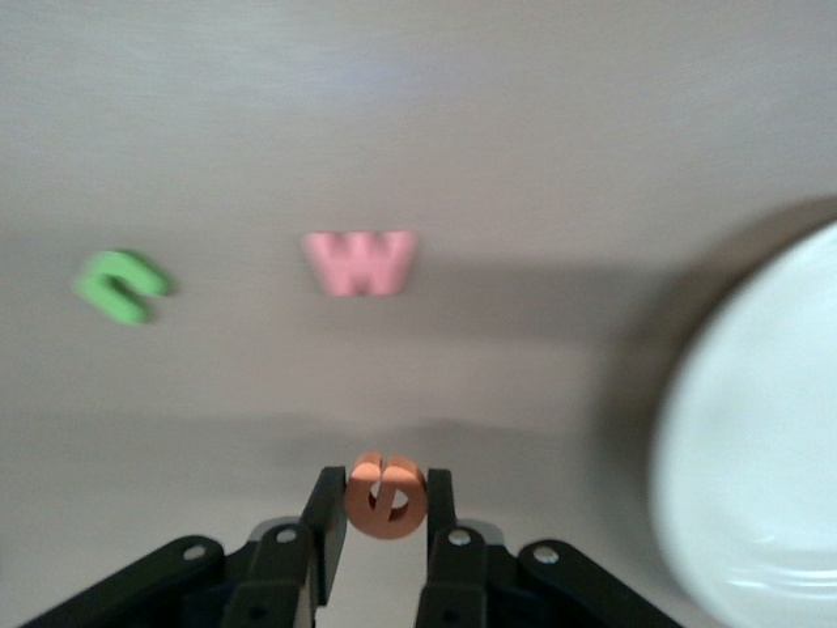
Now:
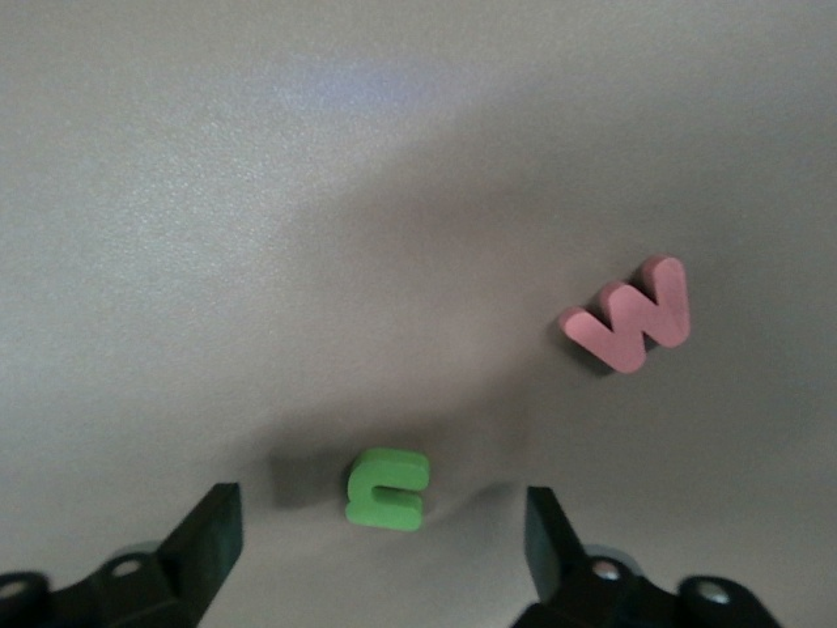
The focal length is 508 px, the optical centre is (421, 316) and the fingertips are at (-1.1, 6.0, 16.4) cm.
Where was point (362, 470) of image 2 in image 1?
[97, 258]
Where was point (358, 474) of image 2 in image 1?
[93, 260]
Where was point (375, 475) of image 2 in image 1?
[106, 266]
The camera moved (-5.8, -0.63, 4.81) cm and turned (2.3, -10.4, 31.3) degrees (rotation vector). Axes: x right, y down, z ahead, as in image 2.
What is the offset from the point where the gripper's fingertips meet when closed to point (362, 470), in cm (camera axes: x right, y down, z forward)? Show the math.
In image 1: (97, 258)
Lens distortion: small
Without the rotation = (97, 258) rotated by (-2.3, 10.4, -31.3) degrees = (230, 420)
Disparity in x = 230 - 362 = -132 px
Pixels from centre = 230 - 421 = -191 px
Depth = (focal length · move right - pixels from centre · move ahead) / disparity = (508 · (-5.8) - (-191) · 4.81) / (-132) = (-2946.4 - (-918.71)) / (-132) = -2027.69 / (-132) = 15.4 cm
Right of the camera = (x - centre x) · depth / focal length = (362 - 421) · 15.4 / 508 = -1.8 cm
Down from the camera = (y - centre y) · depth / focal length = (470 - 316) · 15.4 / 508 = 4.7 cm
From the fingertips = (right, down, depth) - fingertips = (-1.8, 4.7, 15.4) - (-1.1, 6.0, 16.4) = (-0.7, -1.3, -1.0) cm
Would the fingertips close on that exact spot? maybe
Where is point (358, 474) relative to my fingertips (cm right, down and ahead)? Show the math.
In image 1: (93, 260)
Lens distortion: small
Without the rotation = (93, 260) rotated by (-2.3, 10.4, -31.3) degrees = (228, 423)
Disparity in x = 228 - 358 = -130 px
Pixels from centre = 228 - 421 = -193 px
Depth = (focal length · move right - pixels from centre · move ahead) / disparity = (508 · (-5.8) - (-193) · 4.81) / (-130) = (-2946.4 - (-928.33)) / (-130) = -2018.07 / (-130) = 15.5 cm
Right of the camera = (x - centre x) · depth / focal length = (358 - 421) · 15.5 / 508 = -1.9 cm
Down from the camera = (y - centre y) · depth / focal length = (474 - 316) · 15.5 / 508 = 4.8 cm
From the fingertips = (right, down, depth) - fingertips = (-1.9, 4.8, 15.5) - (-1.1, 6.0, 16.4) = (-0.8, -1.2, -0.9) cm
Would the fingertips close on that exact spot? maybe
